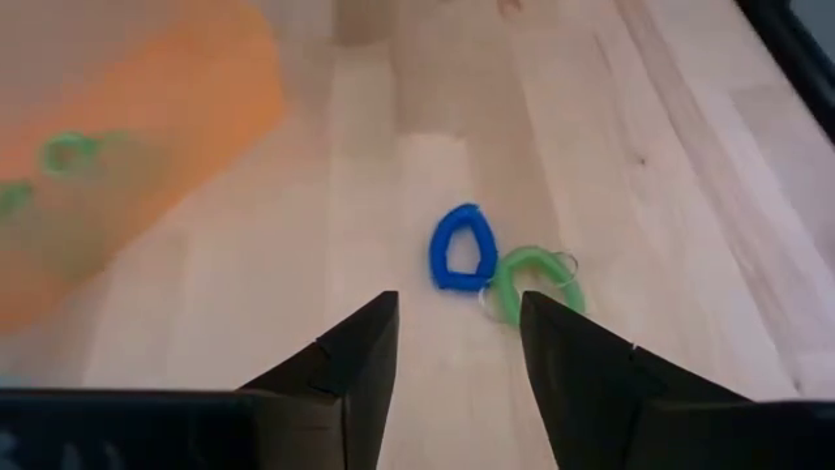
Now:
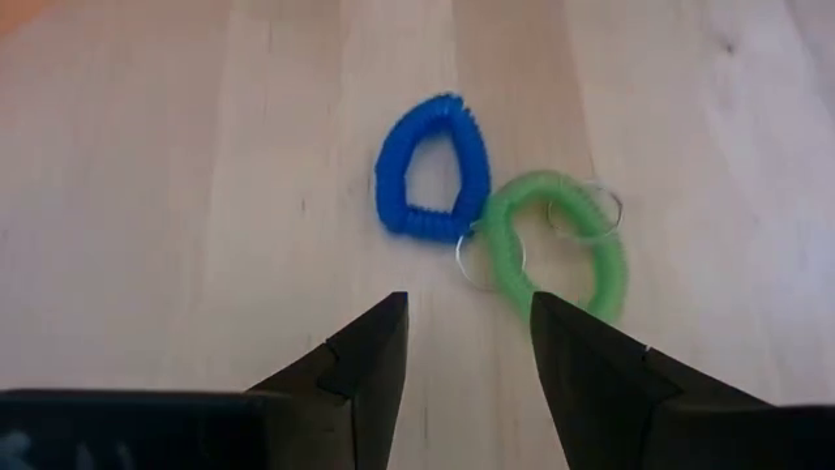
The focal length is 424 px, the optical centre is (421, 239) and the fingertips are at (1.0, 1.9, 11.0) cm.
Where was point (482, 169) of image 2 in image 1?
[491, 246]
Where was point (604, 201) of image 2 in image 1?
[567, 261]
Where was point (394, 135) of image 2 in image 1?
[438, 230]
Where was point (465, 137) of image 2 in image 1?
[480, 228]
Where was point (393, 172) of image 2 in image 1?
[438, 252]
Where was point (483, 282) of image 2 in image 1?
[498, 316]
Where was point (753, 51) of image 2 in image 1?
[658, 163]
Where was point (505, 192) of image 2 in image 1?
[507, 259]
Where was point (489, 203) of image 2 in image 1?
[498, 266]
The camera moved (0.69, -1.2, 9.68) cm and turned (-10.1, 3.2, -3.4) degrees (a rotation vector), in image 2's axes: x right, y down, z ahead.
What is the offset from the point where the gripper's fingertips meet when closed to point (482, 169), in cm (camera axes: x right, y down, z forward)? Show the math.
Match in image 1: (491, 246)
Lens distortion: small, but the shift is too small to rely on once the turn is undone
Depth ≈ 14.5 cm
Right of the camera = (x - centre x) · depth / focal length = (482 - 421) · 14.5 / 424 = 2.1 cm
Down from the camera = (y - centre y) · depth / focal length = (169 - 239) · 14.5 / 424 = -2.4 cm
Offset = (right, down, depth) - fingertips = (2.1, -2.4, 14.5) - (1.0, 1.9, 11.0) = (1.1, -4.3, 3.5) cm
Is that point where the fingertips would close? no
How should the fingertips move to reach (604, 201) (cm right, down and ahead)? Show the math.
Match in image 1: (567, 261)
Lens distortion: small
Without the rotation = (567, 261) rotated by (10.1, -3.2, 3.4) degrees = (542, 194)
Disparity in x = 542 - 604 = -62 px
Pixels from centre = 542 - 421 = 121 px
Depth = (focal length · move right - pixels from centre · move ahead) / disparity = (424 · 0.69 - 121 · 9.68) / (-62) = (292.56 - 1171.28) / (-62) = -878.72 / (-62) = 14.2 cm
Right of the camera = (x - centre x) · depth / focal length = (604 - 421) · 14.2 / 424 = 6.1 cm
Down from the camera = (y - centre y) · depth / focal length = (201 - 239) · 14.2 / 424 = -1.3 cm
Offset = (right, down, depth) - fingertips = (6.1, -1.3, 14.2) - (1.0, 1.9, 11.0) = (5.1, -3.2, 3.2) cm
Is that point where the fingertips would close? no
